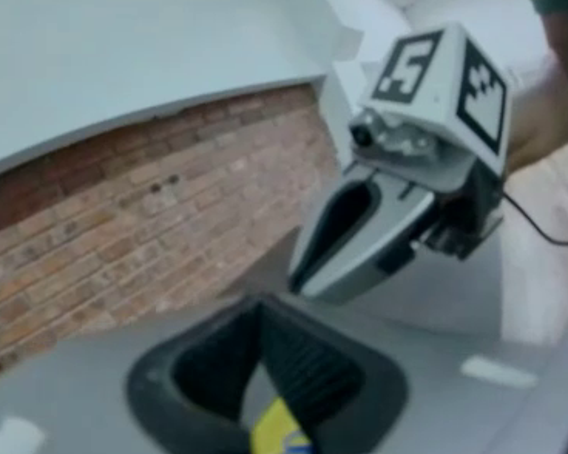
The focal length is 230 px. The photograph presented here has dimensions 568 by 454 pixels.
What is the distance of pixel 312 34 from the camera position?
3.486 ft

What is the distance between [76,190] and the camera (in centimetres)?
51.2

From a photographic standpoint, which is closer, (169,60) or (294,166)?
(169,60)

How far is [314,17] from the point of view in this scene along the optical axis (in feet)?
3.26

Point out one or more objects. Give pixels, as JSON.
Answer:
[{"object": "box", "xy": [278, 448]}]

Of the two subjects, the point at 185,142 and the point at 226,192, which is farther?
the point at 226,192

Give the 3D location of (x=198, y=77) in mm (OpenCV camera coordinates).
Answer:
(-280, -489, 631)

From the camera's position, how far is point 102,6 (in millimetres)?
380

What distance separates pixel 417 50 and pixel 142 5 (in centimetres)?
90.8

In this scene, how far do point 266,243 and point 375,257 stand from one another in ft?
2.90

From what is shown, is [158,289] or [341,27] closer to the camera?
[158,289]

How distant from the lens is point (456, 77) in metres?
0.09

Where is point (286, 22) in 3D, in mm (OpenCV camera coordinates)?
(43, -1108, 971)

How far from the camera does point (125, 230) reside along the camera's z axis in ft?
2.04

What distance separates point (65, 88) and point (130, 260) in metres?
0.53

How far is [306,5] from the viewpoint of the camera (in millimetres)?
966

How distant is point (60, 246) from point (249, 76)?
0.88m

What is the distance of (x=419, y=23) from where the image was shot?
3.65 meters
